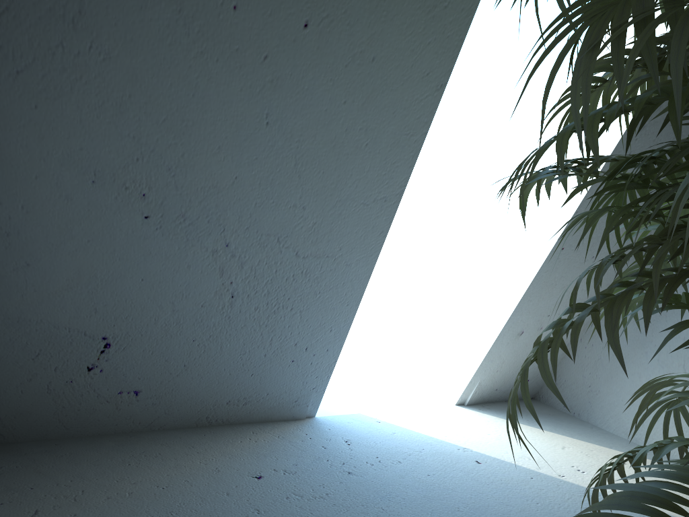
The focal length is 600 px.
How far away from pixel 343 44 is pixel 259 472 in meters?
1.29

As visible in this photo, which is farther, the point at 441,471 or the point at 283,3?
the point at 441,471

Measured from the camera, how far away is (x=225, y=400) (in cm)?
218

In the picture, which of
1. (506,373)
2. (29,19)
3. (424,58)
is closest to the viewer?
(29,19)

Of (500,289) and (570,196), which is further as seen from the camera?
(500,289)

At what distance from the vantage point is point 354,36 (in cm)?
139

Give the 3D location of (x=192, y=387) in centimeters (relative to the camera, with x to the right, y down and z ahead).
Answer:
(-53, 45, 208)

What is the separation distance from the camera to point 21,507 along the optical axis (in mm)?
1582

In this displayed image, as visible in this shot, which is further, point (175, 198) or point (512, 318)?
point (512, 318)

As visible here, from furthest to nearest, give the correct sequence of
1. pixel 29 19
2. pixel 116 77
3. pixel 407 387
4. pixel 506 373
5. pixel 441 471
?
pixel 407 387
pixel 506 373
pixel 441 471
pixel 116 77
pixel 29 19

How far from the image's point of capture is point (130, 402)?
204 cm

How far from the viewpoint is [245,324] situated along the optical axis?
194 cm

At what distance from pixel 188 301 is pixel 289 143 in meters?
0.60

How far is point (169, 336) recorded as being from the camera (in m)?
1.88

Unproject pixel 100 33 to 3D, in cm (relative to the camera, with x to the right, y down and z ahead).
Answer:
(-50, -46, 123)

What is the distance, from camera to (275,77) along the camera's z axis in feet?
4.60

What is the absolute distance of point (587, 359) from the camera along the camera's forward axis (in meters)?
2.53

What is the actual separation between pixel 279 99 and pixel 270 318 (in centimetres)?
78

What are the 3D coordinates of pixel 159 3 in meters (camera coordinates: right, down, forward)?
(-0.38, -0.52, 1.23)

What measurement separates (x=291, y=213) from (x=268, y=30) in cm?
52

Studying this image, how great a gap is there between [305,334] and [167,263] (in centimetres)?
58

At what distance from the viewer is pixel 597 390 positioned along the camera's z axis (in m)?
2.48

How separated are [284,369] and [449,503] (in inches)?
29.2
